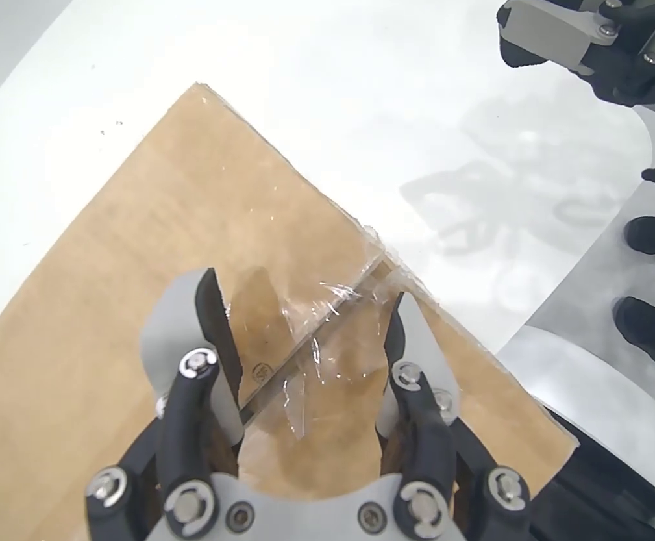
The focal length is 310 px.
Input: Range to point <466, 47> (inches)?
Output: 12.8
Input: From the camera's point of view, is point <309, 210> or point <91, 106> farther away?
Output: point <91, 106>
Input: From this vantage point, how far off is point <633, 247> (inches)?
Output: 34.0
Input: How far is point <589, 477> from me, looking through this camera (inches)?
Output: 22.5
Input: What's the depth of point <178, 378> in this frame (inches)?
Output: 3.0
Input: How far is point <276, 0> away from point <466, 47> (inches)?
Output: 7.9
